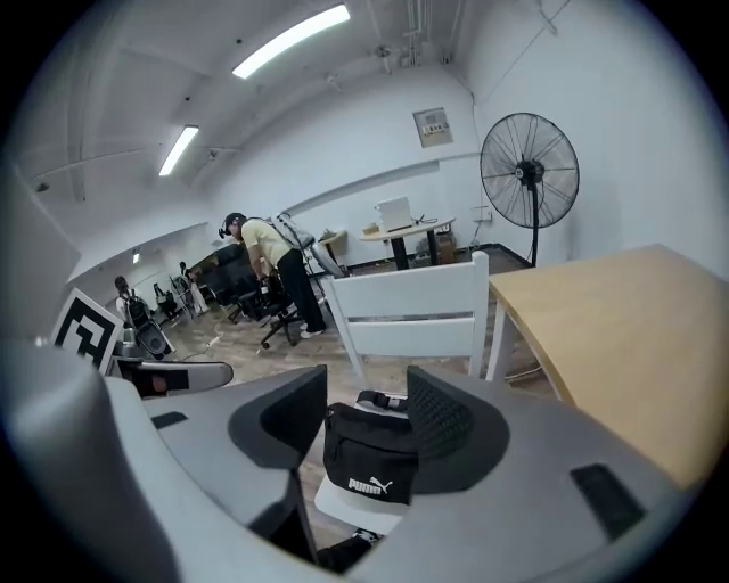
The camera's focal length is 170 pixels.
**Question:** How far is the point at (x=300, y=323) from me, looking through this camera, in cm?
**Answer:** 206.0 cm

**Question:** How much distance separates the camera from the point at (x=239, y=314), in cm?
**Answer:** 305.7 cm

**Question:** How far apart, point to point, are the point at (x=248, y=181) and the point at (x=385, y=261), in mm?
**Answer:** 3356 mm

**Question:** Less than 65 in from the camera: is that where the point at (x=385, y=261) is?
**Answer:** No

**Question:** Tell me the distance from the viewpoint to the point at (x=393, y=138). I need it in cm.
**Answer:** 211.1 cm

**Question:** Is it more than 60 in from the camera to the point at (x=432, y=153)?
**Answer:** Yes

